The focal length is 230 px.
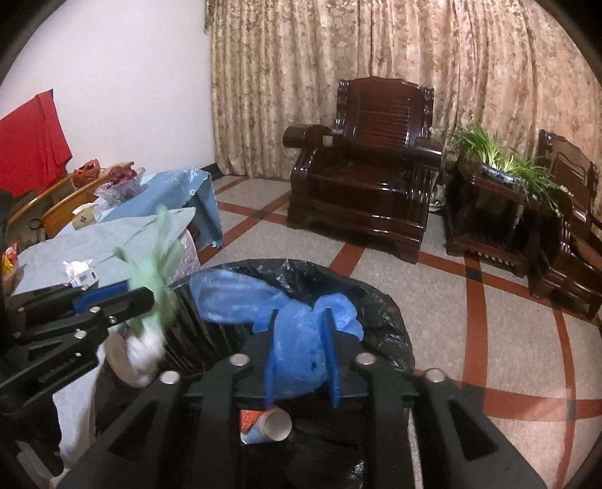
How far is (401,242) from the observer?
1.106 m

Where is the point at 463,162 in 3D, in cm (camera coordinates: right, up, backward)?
(101.3, 58.5, -109.1)

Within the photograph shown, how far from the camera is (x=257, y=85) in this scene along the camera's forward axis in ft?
5.802

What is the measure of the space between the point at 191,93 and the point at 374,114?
188.6cm

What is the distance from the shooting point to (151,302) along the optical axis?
0.442 ft

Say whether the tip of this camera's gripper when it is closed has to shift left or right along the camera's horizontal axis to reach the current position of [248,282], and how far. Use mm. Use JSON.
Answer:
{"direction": "left", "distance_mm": 32}

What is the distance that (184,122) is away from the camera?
1903mm

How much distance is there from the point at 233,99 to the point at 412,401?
2648 millimetres

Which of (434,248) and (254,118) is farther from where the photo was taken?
(254,118)

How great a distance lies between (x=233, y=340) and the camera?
0.326 m

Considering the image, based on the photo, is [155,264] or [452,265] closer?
[155,264]

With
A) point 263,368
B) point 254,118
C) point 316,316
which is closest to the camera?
point 263,368

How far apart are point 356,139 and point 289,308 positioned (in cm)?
165.7

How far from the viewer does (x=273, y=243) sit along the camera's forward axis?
1.321 meters

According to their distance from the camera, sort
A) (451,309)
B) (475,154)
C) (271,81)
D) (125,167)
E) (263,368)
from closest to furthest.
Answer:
(263,368), (451,309), (475,154), (125,167), (271,81)

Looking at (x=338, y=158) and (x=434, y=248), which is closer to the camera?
(x=434, y=248)

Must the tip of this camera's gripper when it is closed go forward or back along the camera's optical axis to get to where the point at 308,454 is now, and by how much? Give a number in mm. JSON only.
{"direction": "forward", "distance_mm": 77}

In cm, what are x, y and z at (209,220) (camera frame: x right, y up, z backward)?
(-49.9, 19.7, -118.9)

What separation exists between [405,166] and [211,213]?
49.98 inches

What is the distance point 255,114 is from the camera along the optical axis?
195.9 cm

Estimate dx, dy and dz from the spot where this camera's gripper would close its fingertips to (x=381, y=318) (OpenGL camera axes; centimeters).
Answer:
(8.0, -2.6, -8.7)

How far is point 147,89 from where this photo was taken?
52.82 inches

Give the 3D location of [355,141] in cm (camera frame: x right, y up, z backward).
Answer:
(38.8, 82.2, -147.4)

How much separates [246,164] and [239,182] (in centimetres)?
22.3

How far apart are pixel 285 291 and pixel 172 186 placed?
81.5 centimetres

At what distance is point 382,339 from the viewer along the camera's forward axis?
7.97 inches

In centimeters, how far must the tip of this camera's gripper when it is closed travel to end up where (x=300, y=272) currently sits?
18.0
